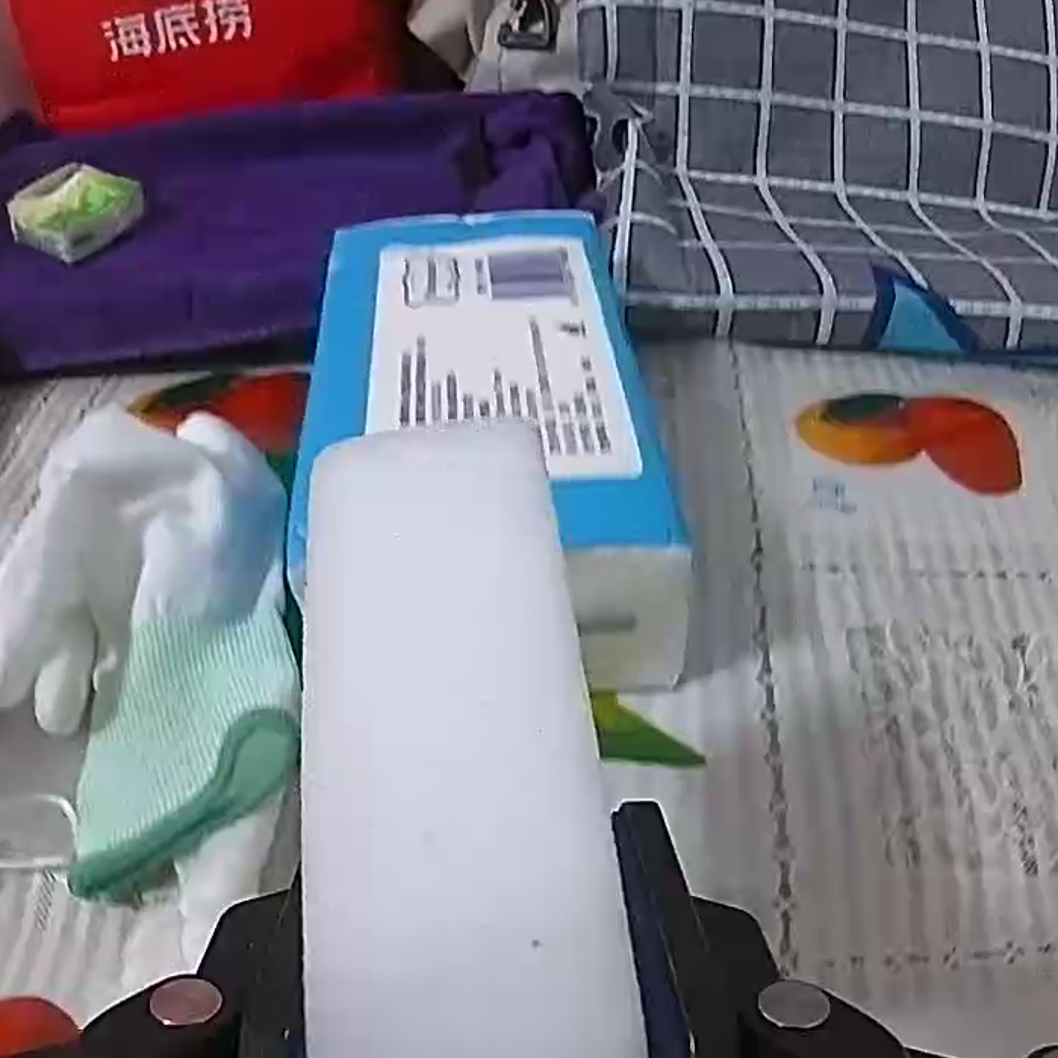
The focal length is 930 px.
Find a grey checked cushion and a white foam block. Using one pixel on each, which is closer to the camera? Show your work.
Grey checked cushion: pixel (828, 20), depth ≈ 36.8 cm
White foam block: pixel (466, 936), depth ≈ 7.9 cm
Comparison: 7.9 < 36.8
Closer: white foam block
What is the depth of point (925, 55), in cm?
37.2
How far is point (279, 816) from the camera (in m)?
0.208
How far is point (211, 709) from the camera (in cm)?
21.7
